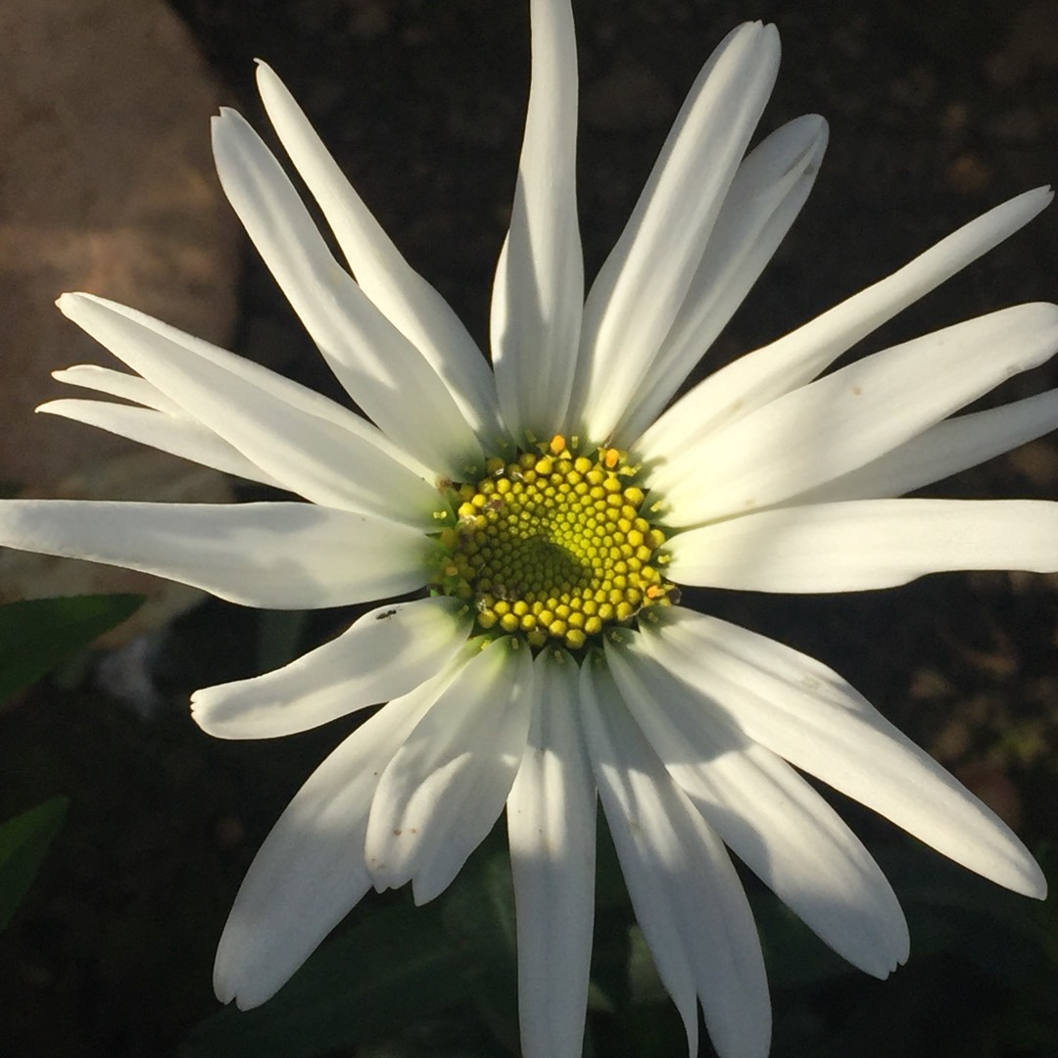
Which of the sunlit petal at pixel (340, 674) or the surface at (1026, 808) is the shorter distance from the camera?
sunlit petal at pixel (340, 674)
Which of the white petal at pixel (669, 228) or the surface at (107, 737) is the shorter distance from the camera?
white petal at pixel (669, 228)
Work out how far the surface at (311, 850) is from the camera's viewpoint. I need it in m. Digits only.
0.138
